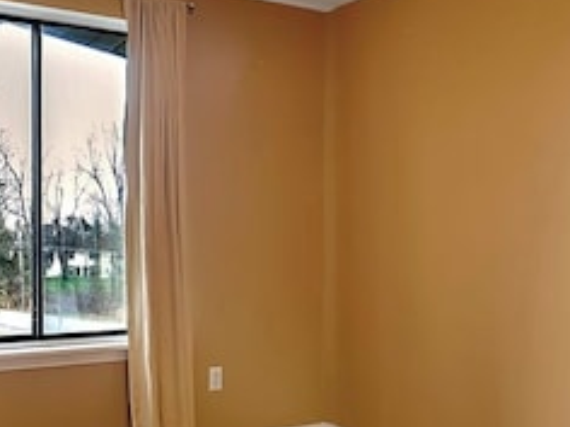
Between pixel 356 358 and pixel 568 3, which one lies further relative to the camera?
pixel 356 358

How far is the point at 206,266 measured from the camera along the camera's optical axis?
3.55 meters

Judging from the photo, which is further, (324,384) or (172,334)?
(324,384)

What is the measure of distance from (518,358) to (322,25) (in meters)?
2.13

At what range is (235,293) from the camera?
3663mm

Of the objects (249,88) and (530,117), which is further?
(249,88)

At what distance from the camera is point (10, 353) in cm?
285

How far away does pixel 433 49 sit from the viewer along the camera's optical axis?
357cm

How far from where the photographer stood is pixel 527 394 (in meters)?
3.10

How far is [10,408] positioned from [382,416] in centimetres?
194

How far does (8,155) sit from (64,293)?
2.41 feet

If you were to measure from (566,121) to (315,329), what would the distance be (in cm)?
169

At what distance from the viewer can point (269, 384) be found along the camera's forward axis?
12.4 feet

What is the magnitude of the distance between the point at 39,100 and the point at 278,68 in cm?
140

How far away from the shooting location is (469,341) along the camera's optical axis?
131 inches

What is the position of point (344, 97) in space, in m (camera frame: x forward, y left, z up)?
(4.03, -0.29, 0.65)

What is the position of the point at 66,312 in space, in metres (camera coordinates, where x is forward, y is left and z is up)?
(3.18, 1.10, -0.50)

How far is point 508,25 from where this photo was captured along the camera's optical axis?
3246mm

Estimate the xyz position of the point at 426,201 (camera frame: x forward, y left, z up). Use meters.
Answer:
(3.57, -0.65, 0.05)

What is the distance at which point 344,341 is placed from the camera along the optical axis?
3.96 metres

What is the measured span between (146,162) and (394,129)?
1.33 m
